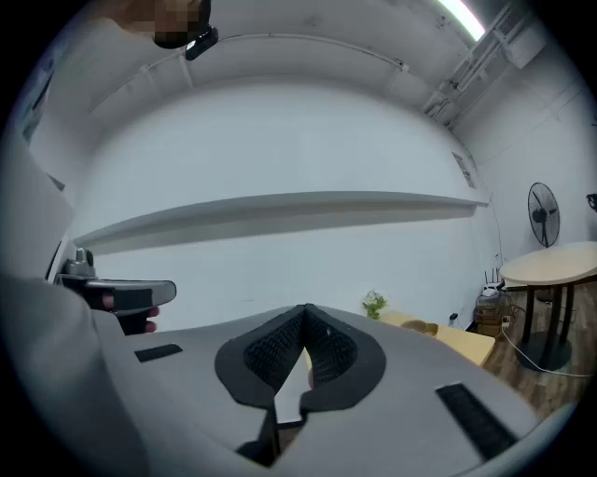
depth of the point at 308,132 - 74.3 cm
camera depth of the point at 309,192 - 64.2 cm
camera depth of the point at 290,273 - 69.6 cm
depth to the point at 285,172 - 64.4 cm
